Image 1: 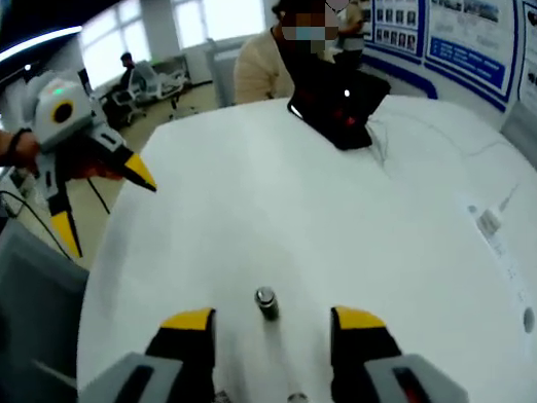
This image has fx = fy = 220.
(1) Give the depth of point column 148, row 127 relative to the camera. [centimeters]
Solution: 256.7 centimeters
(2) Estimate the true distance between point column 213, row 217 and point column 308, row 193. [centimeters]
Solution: 12.8 centimeters
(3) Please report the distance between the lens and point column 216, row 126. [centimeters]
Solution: 46.4 centimeters
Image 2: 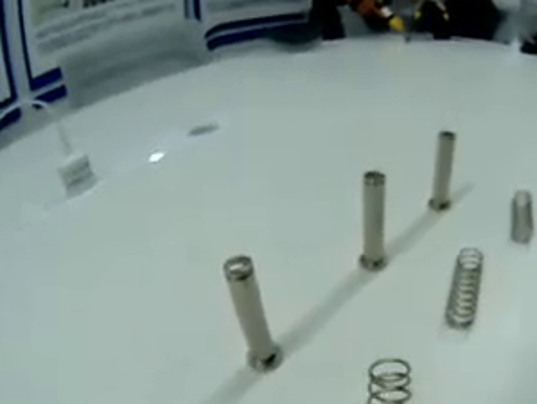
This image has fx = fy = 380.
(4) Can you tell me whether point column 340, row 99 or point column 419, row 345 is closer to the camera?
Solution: point column 419, row 345
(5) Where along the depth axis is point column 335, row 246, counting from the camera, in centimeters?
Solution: 23.6 centimeters
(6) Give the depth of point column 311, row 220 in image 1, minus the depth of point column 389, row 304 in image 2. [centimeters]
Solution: 6.7 centimeters
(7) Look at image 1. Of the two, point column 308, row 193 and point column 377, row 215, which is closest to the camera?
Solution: point column 377, row 215
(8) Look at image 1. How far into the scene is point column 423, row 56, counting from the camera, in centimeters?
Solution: 155.1 centimeters
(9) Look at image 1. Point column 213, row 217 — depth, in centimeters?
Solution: 27.3 centimeters
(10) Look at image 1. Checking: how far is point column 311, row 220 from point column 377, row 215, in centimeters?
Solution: 8.5 centimeters
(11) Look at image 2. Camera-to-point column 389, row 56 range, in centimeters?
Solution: 90.0 centimeters
